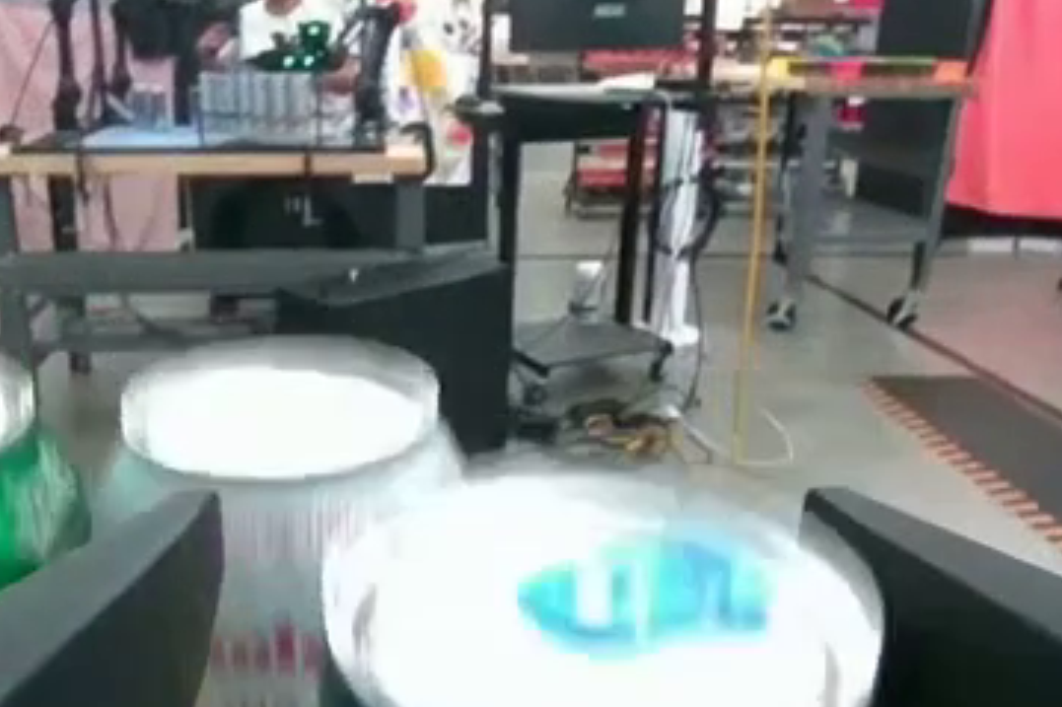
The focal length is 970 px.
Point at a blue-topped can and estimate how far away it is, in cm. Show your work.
Position in the image: (601, 678)
Endpoints: (326, 689), (877, 689)
Apparent span = 877 - 326 = 551 px
True span ≈ 4.5 cm
Distance = focal length * true span / apparent span = 970 * 4.5 / 551 = 7.9 cm
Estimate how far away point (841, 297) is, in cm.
417.7
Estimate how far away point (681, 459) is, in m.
2.739
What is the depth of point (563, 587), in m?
0.089
